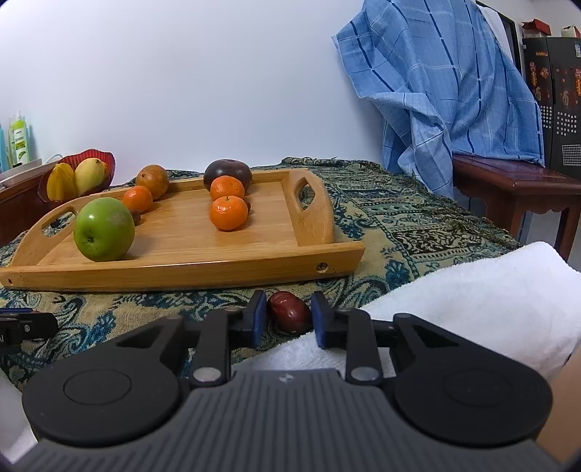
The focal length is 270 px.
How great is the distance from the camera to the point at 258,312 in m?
0.108

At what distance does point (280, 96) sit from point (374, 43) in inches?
13.03

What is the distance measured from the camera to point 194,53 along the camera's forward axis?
614mm

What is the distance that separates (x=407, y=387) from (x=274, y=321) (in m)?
0.097

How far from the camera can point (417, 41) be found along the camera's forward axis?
54.2 centimetres

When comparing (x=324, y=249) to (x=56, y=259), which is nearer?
(x=324, y=249)

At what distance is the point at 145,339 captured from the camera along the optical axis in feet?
0.242

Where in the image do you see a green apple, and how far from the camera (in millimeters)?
(104, 230), 186 millimeters

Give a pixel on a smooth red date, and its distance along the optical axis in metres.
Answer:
(291,311), 0.131 metres

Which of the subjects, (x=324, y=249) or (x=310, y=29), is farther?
(x=310, y=29)

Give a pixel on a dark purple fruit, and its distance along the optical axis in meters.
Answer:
(229,171), 0.339 meters

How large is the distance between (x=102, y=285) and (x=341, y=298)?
0.615ft

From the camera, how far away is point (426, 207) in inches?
12.96

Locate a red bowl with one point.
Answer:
(78,178)

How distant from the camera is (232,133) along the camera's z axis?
0.721 metres

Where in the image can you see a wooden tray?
(182, 251)

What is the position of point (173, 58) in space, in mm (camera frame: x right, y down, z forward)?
(-327, -497, 608)

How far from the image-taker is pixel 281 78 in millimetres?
680

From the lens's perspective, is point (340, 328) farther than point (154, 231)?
No

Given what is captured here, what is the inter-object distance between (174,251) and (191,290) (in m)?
0.056

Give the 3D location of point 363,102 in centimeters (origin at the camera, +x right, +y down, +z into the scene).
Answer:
(23.0, -39.1, 73.3)

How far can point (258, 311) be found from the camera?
0.109 metres
